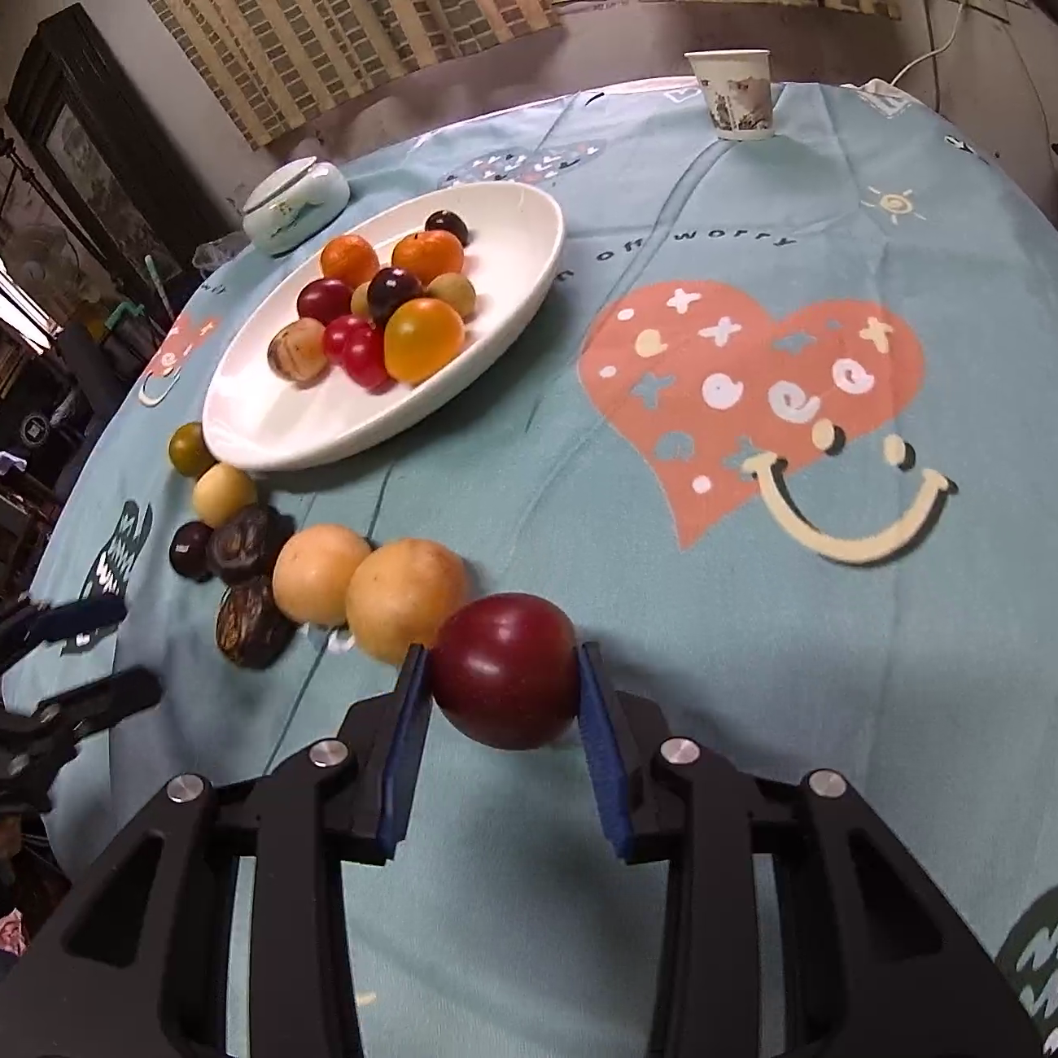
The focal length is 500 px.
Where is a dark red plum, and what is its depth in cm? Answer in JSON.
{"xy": [503, 669], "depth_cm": 10.7}
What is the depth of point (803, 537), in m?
0.144
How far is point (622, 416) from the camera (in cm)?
19.4
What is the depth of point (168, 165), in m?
1.005
